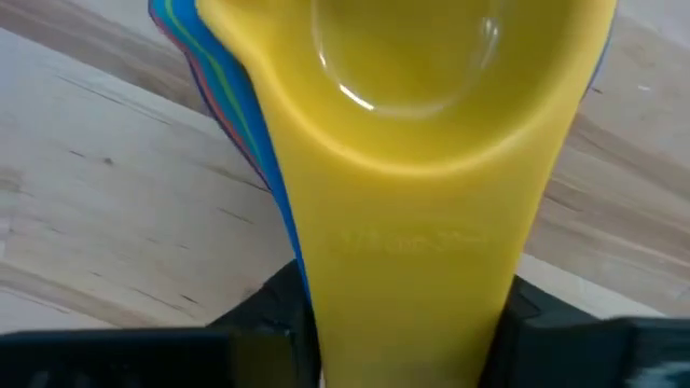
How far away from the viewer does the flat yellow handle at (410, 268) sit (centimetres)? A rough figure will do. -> 6 cm.
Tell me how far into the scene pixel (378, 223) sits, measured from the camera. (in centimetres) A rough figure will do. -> 6 cm.
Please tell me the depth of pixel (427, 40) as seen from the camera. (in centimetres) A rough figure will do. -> 6 cm.
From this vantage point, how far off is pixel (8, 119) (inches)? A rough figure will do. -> 5 in.
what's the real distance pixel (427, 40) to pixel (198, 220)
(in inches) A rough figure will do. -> 4 in.
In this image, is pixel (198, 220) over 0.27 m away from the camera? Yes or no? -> No.
